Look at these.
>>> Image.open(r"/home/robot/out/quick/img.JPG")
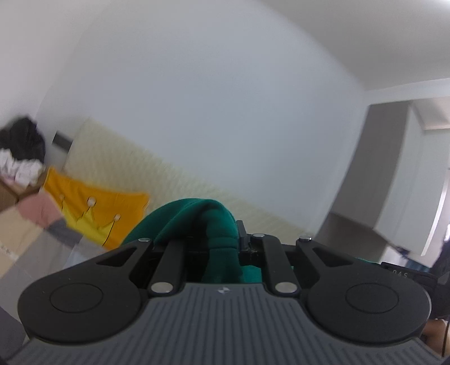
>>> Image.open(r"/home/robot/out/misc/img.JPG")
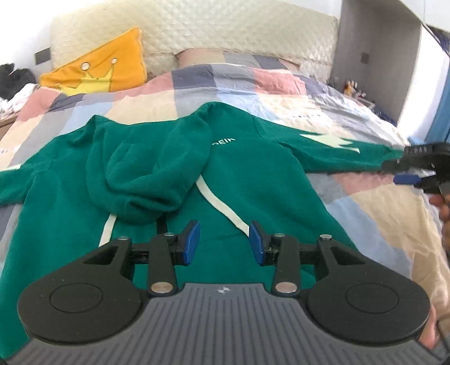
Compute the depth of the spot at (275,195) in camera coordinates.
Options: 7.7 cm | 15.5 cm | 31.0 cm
31.0 cm
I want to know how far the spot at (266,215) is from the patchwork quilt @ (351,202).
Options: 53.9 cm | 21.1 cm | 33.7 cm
21.1 cm
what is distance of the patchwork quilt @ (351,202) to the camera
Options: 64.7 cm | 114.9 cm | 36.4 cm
36.4 cm
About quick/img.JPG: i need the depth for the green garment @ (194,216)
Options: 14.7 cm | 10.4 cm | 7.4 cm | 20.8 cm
10.4 cm
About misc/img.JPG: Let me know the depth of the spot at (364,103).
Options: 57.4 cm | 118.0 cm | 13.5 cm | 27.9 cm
118.0 cm
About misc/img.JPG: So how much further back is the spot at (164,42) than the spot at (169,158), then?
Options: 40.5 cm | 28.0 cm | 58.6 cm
58.6 cm
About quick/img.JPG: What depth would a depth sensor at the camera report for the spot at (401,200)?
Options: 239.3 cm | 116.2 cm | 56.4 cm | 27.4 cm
116.2 cm
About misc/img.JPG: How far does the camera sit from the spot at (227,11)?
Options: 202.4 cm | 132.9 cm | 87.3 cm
87.3 cm
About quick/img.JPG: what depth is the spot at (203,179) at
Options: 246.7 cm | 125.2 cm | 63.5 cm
125.2 cm
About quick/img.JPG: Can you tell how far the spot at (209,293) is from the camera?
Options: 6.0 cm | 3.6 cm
6.0 cm
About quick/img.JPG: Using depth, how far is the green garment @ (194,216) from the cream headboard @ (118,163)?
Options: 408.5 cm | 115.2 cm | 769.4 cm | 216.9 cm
115.2 cm
